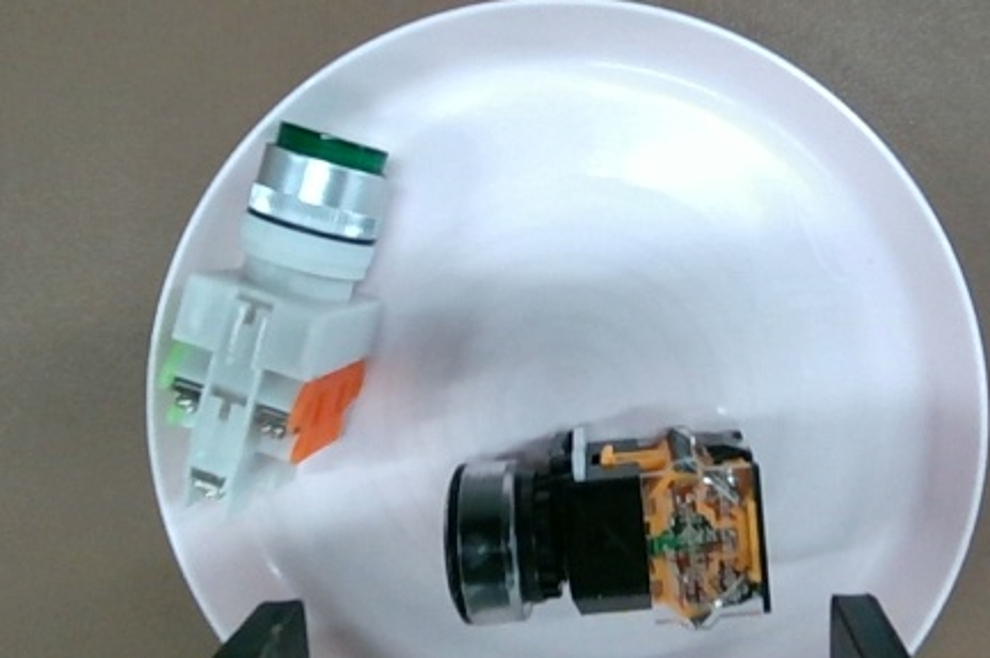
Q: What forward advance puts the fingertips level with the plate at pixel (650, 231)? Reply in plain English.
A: Along where the gripper points, the separation between its tips and the plate at pixel (650, 231) is 4.8 cm.
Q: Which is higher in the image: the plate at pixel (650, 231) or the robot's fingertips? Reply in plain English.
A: The plate at pixel (650, 231) is higher in the image.
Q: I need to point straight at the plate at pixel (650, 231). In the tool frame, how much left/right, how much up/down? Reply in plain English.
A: Aligning the claw with the plate at pixel (650, 231) in the tool frame takes 1.7 cm to the right and 6.8 cm up.
